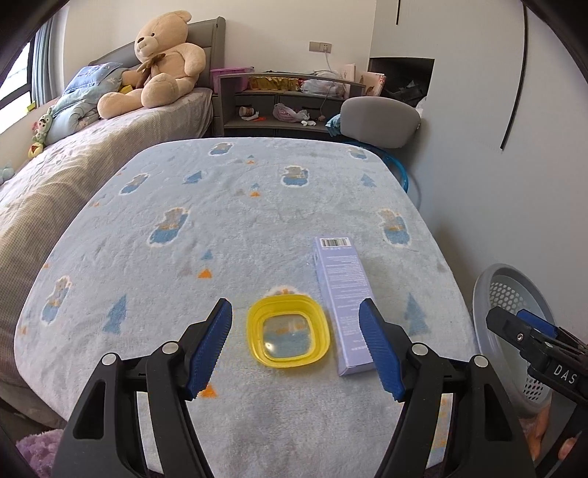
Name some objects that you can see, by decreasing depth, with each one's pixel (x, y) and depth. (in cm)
1. white plastic bag: [323, 88]; 125.3 cm
2. white plastic bag: [281, 112]; 114.5 cm
3. gray chair: [375, 124]; 77.6 cm
4. purple cardboard box: [344, 284]; 21.3 cm
5. yellow plastic container: [286, 330]; 20.9 cm

